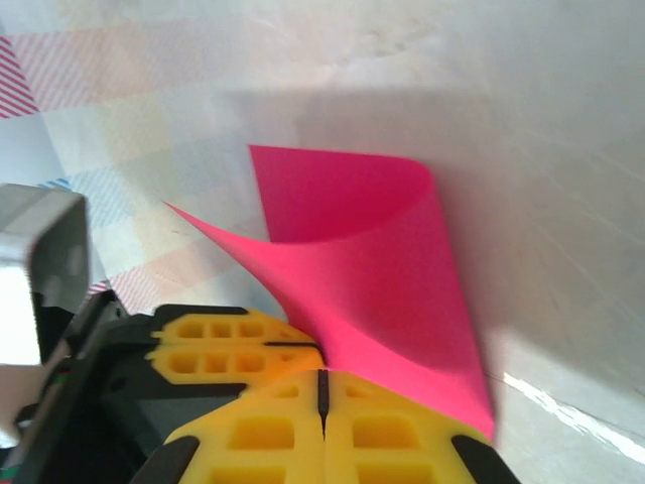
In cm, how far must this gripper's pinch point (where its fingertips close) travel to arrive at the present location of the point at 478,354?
4.1

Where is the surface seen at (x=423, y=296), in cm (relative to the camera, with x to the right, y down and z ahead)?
(2.7, 1.4, 10.1)

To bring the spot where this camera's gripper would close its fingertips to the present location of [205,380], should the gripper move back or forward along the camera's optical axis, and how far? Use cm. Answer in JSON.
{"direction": "forward", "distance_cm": 4.5}

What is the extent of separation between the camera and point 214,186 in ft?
0.586

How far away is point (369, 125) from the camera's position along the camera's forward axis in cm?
9.8

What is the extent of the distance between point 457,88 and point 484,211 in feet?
0.084

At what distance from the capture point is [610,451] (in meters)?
0.084

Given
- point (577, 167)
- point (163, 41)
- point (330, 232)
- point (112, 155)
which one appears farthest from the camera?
point (112, 155)

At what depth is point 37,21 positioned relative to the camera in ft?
0.980

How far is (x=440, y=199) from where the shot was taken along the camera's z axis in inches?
3.57

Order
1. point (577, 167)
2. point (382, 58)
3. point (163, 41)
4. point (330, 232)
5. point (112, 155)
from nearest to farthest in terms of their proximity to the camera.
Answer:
point (577, 167) < point (382, 58) < point (330, 232) < point (163, 41) < point (112, 155)

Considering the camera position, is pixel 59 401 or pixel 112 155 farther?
pixel 112 155

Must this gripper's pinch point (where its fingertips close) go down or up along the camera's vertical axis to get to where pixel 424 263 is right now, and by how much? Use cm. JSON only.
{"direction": "up", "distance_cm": 3.0}

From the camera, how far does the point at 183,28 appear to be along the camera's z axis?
14.5 cm

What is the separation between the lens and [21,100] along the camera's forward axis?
482 mm

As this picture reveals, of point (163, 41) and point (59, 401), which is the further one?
point (163, 41)

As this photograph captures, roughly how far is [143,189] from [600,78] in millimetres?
258

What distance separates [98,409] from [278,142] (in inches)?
4.26

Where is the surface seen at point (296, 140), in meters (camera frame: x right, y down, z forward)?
(-0.006, -0.031, 0.121)

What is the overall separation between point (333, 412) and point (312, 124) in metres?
0.078

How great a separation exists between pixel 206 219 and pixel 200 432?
0.487 ft

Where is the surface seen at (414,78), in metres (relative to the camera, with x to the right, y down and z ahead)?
(0.021, -0.035, 0.083)

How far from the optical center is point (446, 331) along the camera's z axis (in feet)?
0.335

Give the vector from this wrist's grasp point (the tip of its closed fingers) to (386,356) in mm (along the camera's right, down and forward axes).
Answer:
(20, 0, 31)

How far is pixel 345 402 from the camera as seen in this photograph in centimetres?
7.3
